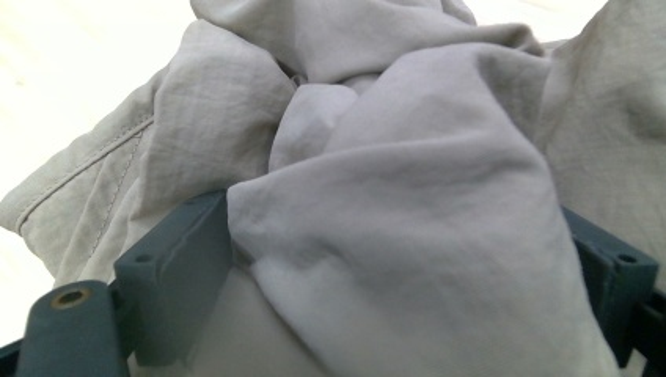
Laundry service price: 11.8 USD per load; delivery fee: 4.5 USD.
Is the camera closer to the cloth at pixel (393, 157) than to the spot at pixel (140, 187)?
Yes.

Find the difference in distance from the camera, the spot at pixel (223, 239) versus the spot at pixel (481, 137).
About 2.1 centimetres.

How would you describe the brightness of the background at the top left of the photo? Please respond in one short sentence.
The background at the top left is very bright and appears overexposed.

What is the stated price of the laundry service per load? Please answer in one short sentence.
The laundry service costs 11.8 USD per load.

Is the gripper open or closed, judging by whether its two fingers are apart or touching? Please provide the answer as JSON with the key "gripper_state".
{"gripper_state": "open"}

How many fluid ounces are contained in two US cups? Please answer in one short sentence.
Two US cups contain 16 US fluid ounces.

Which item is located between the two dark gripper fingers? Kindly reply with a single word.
Fabric

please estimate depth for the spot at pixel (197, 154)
About 8.6 centimetres.

